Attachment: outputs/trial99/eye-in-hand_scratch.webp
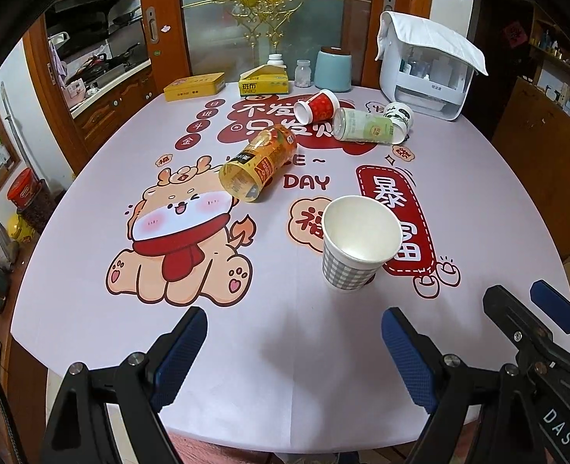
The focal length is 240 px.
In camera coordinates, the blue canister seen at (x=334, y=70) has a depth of 554 mm.
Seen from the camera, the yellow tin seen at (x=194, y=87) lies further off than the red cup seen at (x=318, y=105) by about 157 mm.
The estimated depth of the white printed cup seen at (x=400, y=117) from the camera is 401 mm.
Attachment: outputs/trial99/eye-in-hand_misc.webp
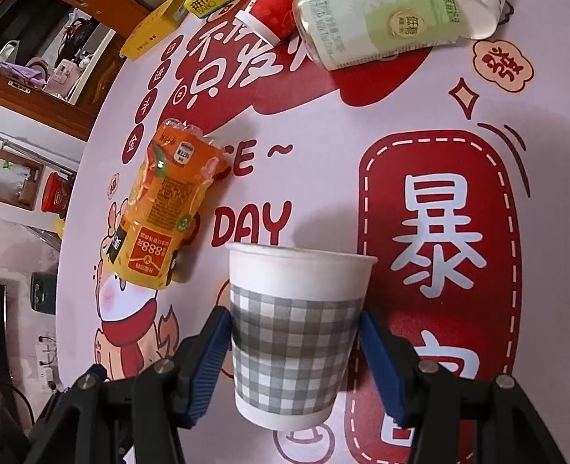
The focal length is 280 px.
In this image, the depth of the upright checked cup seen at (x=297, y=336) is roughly 103 mm.
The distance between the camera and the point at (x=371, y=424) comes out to 127 mm.
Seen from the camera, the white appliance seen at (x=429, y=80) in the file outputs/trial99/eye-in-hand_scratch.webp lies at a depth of 465 mm.
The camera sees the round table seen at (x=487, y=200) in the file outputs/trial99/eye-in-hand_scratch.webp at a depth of 349 mm.
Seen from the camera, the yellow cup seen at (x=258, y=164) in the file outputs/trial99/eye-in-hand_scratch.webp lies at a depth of 299 mm.
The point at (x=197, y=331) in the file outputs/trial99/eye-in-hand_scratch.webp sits 99 mm from the camera.
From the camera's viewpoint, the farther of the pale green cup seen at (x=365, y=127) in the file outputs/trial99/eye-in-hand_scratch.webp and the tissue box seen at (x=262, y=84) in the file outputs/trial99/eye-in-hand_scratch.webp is the tissue box.
